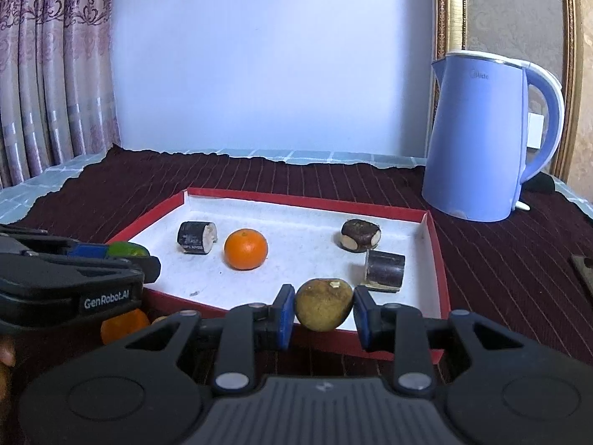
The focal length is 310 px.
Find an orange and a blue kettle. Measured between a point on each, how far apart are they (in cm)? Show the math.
Orange: pixel (245, 249), depth ≈ 28.2 cm
Blue kettle: pixel (477, 170), depth ≈ 38.1 cm
Offset across the image ≈ 29.4 cm
Depth offset = 38.1 − 28.2 = 9.9 cm
Straight-line distance = √(offset across the image² + depth offset²) = √(29.4² + 9.9²) = 31.0 cm
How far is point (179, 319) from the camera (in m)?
0.08
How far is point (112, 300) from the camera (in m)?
0.11
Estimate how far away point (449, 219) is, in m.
0.40
